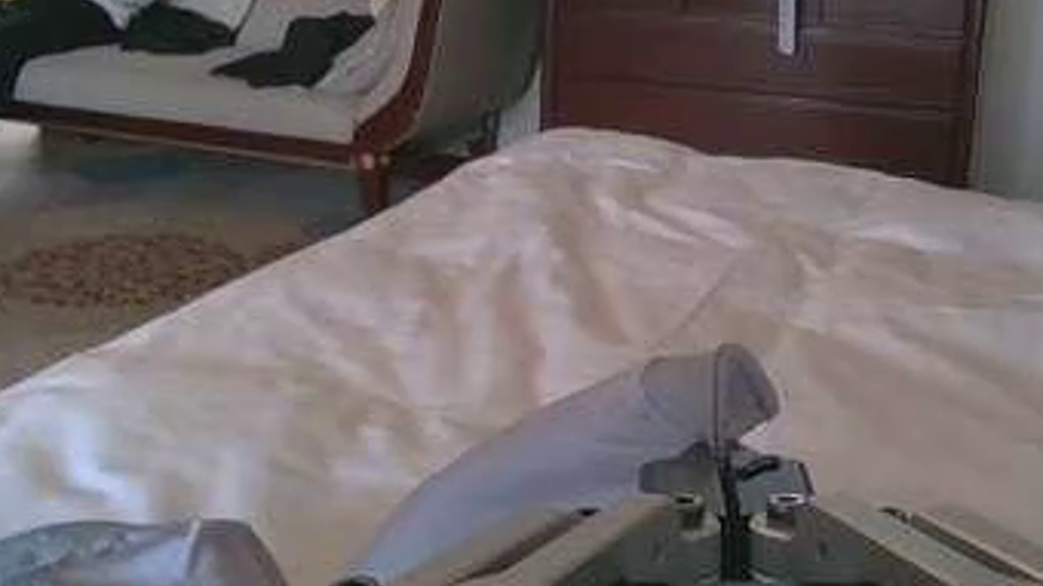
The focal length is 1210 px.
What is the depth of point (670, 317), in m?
1.054
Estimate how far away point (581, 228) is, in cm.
132.2
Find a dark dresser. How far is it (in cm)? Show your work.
Location: (658, 10)
Edges: (547, 32), (975, 68)
Size in the image = √((975 − 547)² + (68 − 32)²) = 430 px
Actual size ≈ 113.7 cm
Distance = focal length × actual size / size in the image = 1210 × 113.7 / 430 = 319.9 cm
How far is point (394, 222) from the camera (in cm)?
131.4
